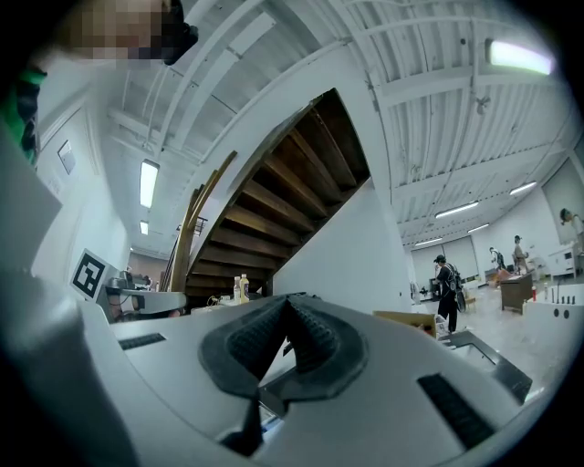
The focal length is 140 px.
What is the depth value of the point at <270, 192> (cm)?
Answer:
129
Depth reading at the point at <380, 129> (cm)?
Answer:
94
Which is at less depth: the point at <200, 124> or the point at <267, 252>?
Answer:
point at <200, 124>
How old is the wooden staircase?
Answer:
I can't tell its age from the photo.
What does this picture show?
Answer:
It shows a wide-angle gripper view of a white workshop-like room with a dark wooden staircase in the middle and people in the background.
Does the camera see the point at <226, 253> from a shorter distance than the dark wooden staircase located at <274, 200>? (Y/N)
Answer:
N
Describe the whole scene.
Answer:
A fisheye view from a gripper shows its black jaws in front, inside a large white room with a ribbed ceiling and long bright lights. A dark wooden staircase rises in the middle, and several people are standing in the work area on the right. On the left there is a black-and-white square marker, and part of a person with a blurred face appears at the top left.
